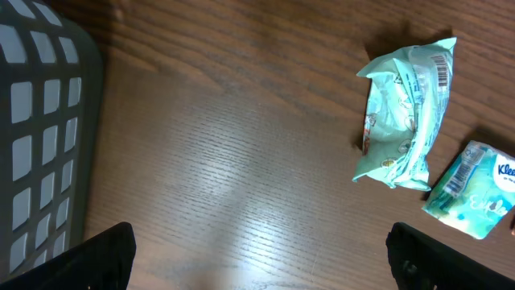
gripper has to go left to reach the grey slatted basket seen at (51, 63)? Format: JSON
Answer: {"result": true}
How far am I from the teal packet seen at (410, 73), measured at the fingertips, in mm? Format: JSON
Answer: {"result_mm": 162}
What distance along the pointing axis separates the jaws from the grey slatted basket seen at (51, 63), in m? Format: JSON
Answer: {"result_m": 0.094}
